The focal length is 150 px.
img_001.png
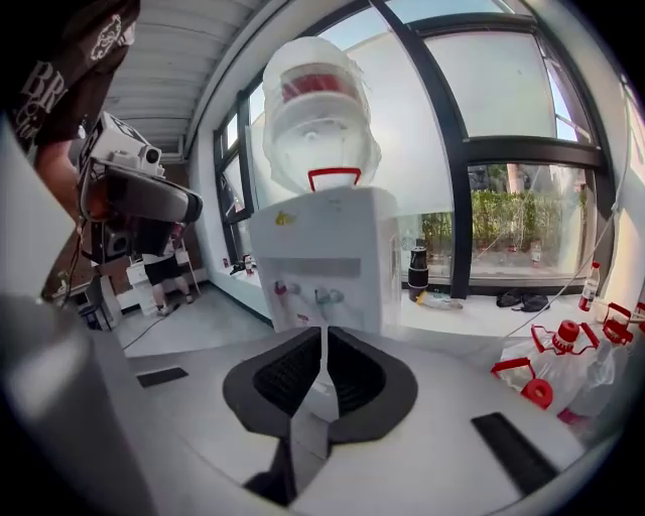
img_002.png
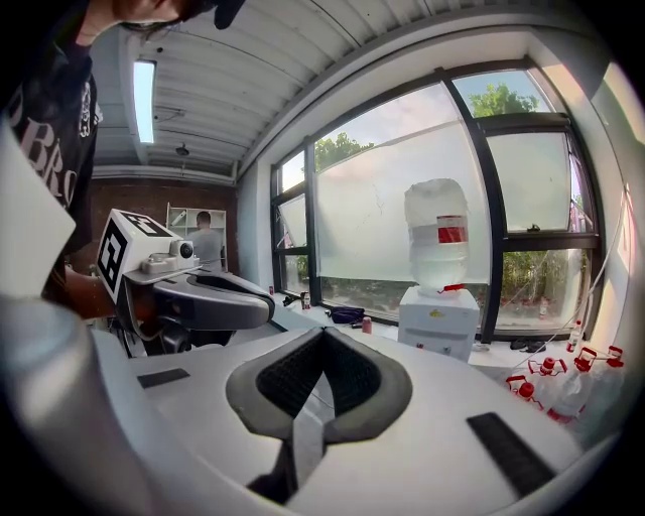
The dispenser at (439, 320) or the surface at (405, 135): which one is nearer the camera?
The nearer one is the dispenser at (439, 320).
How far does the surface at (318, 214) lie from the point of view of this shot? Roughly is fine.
177 cm or so.
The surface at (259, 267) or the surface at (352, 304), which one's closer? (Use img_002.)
The surface at (352, 304) is closest.
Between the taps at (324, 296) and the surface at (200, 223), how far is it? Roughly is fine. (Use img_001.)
Close to 273 cm.
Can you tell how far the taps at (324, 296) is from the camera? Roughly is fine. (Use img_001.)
Looks like 25 cm.
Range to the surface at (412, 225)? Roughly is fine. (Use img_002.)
That's 57 cm.
